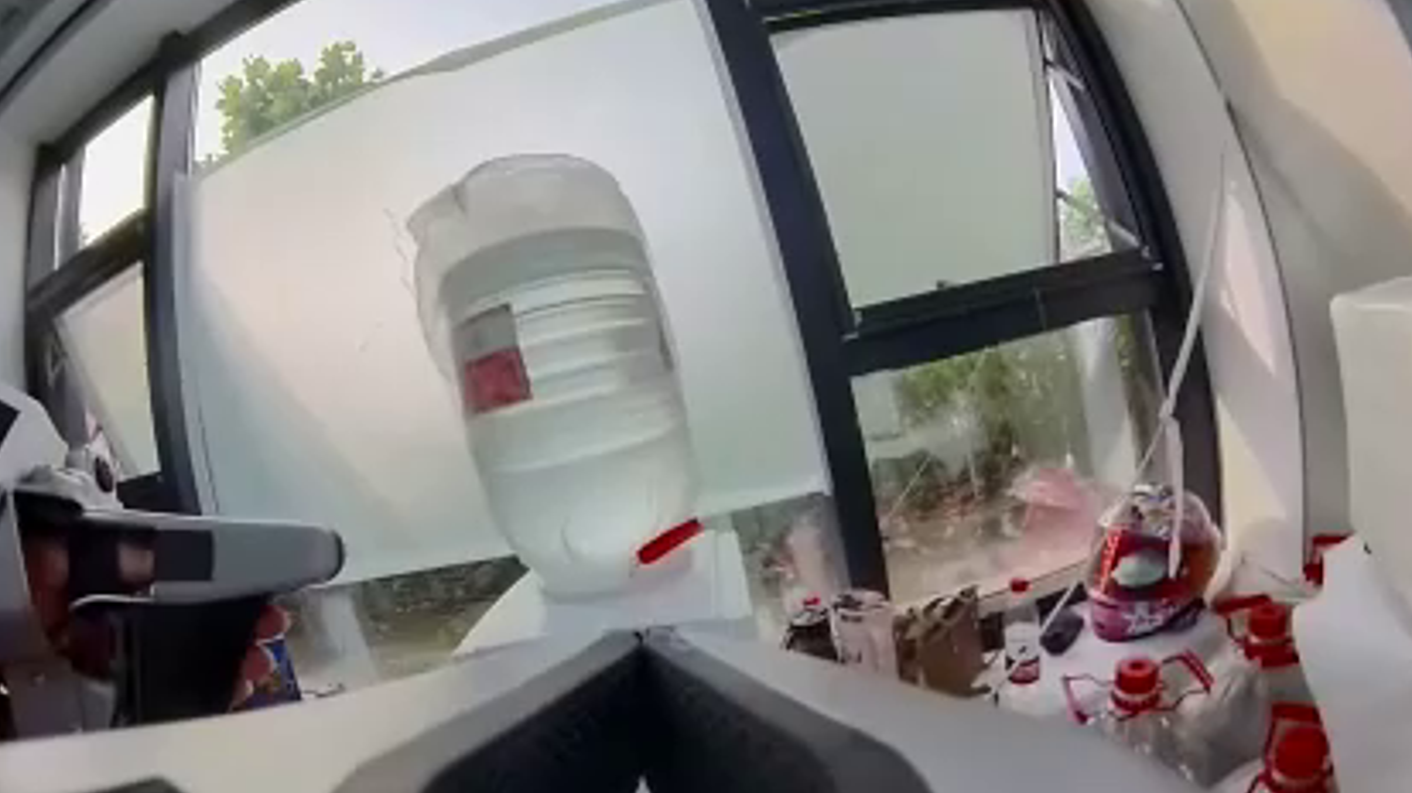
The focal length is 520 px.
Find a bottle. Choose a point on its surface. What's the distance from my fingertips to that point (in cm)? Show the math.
Where the fingertips would meet: at (605, 623), depth: about 10.7 cm
Bottle: at (555, 367), depth: about 49.3 cm
Forward = object depth - fingertip depth = 49.3 - 10.7 = 38.6 cm
Right of the fingertips: about -7.2 cm
Down from the fingertips: about -6.5 cm
Total distance = sqrt(forward^2 + right^2 + down^2) = sqrt(38.6^2 + (-7.2)^2 + (-6.5)^2) = 39.8 cm
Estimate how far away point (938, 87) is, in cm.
105.9
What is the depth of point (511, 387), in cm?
49.6
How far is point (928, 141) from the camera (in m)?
1.07
